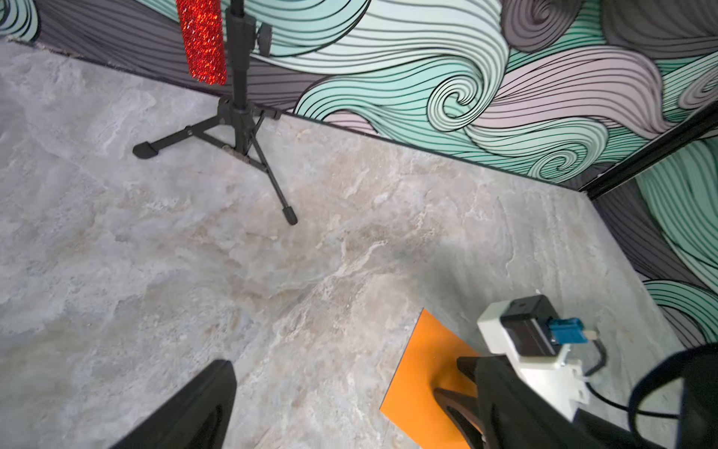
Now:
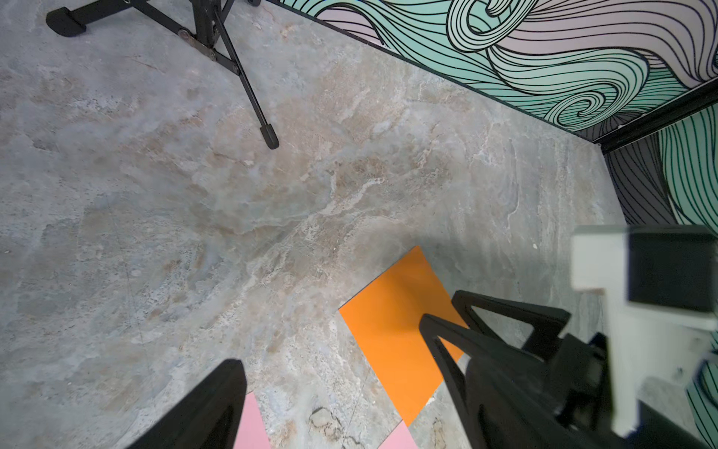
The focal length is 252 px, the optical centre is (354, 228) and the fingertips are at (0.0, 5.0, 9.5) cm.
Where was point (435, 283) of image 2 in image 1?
[443, 333]
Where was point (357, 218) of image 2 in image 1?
[366, 277]
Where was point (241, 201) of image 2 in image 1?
[267, 270]
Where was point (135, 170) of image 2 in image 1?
[186, 251]
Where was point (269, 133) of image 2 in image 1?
[289, 212]
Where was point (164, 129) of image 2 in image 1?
[208, 218]
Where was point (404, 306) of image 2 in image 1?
[415, 358]
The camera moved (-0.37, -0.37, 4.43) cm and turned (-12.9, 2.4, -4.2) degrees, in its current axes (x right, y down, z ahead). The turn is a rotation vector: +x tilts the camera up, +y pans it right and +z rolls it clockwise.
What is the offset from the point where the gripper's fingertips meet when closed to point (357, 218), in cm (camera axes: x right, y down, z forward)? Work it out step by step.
In image 1: (366, 277)
Lens distortion: small
With the camera's turn undone = (366, 277) rotated by (12.9, -2.4, 4.2) degrees = (354, 220)
Disparity in x = 354 - 357 = -3 px, too small to triangulate
Estimated depth ≈ 27.9 cm
Right of the camera = (x - centre x) * depth / focal length = (357 - 354) * 27.9 / 252 = 0.3 cm
Down from the camera = (y - centre y) * depth / focal length = (218 - 228) * 27.9 / 252 = -1.1 cm
From the fingertips = (right, down, depth) - fingertips = (0.3, -1.1, 27.9) - (0.0, 5.0, 9.5) = (0.3, -6.1, 18.4) cm
Between the fingers? no
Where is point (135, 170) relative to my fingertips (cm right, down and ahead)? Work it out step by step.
In image 1: (186, 251)
Lens distortion: small
With the camera's turn undone = (186, 251) rotated by (12.9, -2.4, 4.2) degrees = (169, 181)
Disparity in x = 169 - 135 = 34 px
Pixels from centre = 169 - 354 = -185 px
Depth = (focal length * move right - pixels from centre * move ahead) / disparity = (252 * (-0.37) - (-185) * 4.43) / 34 = (-93.24 - (-819.55)) / 34 = 726.31 / 34 = 21.4 cm
Right of the camera ≈ -18.6 cm
Down from the camera ≈ -4.7 cm
From the fingertips = (right, down, depth) - fingertips = (-18.6, -4.7, 21.4) - (0.0, 5.0, 9.5) = (-18.6, -9.7, 11.9) cm
Between the fingers? no
